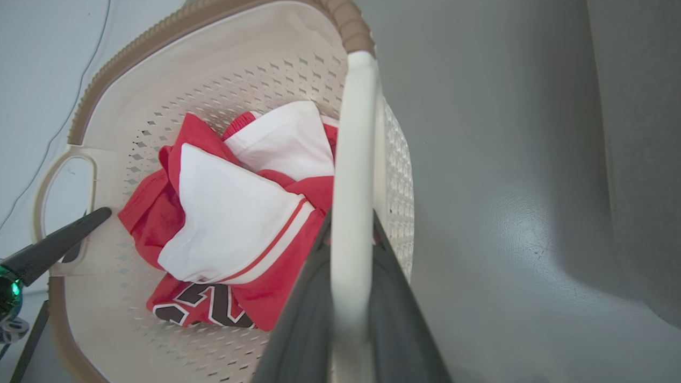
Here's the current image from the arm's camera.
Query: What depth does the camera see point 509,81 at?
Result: 18.9 centimeters.
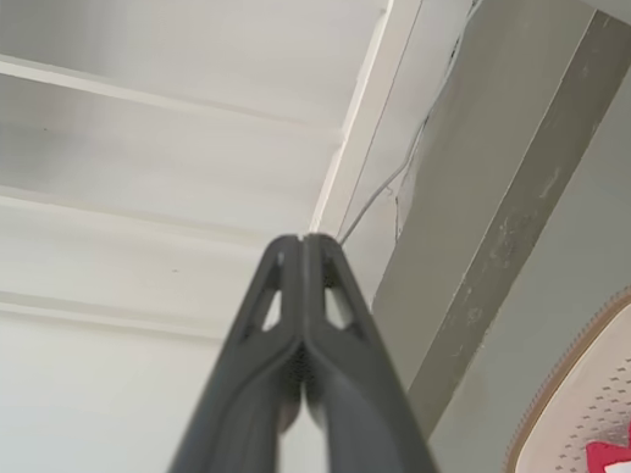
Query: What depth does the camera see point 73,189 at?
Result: 103.2 centimeters.
